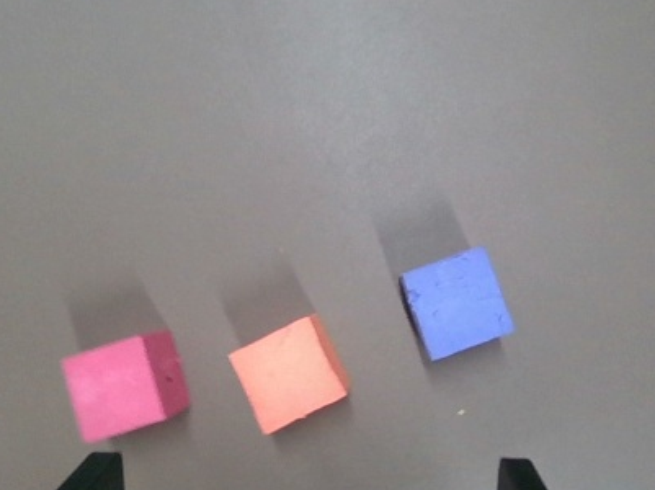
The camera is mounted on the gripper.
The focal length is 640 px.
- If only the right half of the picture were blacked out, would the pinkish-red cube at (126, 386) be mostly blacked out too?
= no
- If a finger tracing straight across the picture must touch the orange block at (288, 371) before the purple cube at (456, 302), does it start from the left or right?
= left
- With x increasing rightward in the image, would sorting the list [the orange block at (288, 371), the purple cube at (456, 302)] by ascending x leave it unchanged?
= yes
